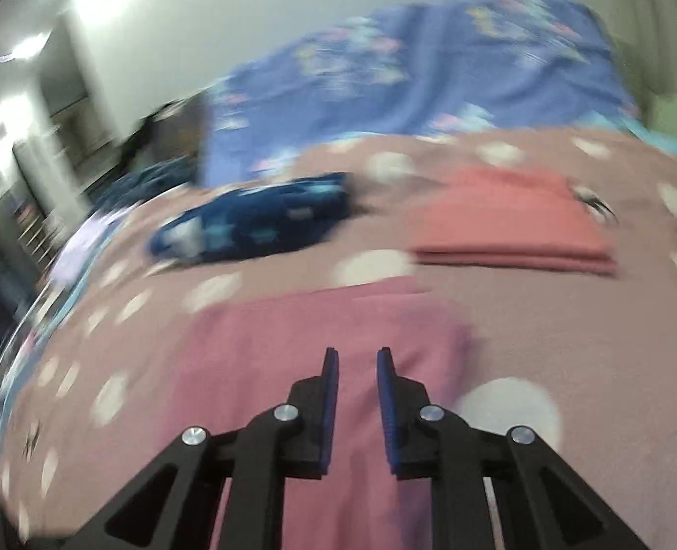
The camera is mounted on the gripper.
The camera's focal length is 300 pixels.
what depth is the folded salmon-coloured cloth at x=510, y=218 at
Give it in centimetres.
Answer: 25.3
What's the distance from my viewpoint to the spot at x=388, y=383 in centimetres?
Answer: 9.4
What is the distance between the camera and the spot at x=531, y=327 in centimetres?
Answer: 16.8
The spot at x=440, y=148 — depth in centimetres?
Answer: 49.2
